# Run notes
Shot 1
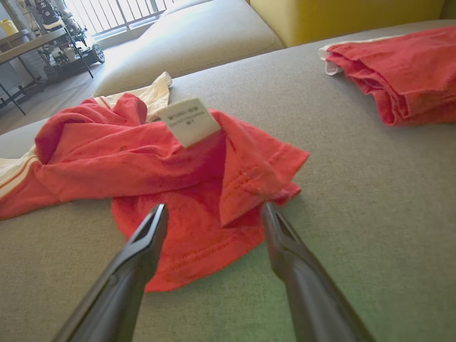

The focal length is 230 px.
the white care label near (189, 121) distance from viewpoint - 13.8 centimetres
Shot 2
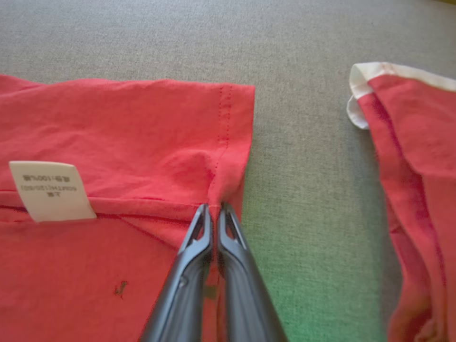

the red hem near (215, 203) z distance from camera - 9.8 centimetres
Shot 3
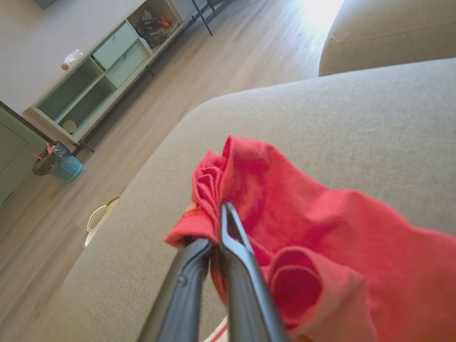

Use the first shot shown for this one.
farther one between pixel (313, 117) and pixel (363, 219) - pixel (313, 117)
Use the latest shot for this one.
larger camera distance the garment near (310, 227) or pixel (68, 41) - pixel (68, 41)
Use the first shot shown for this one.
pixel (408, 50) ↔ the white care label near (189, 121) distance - 20.0 centimetres
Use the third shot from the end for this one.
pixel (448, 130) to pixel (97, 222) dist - 29.5 centimetres
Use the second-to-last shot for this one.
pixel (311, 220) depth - 12.5 centimetres
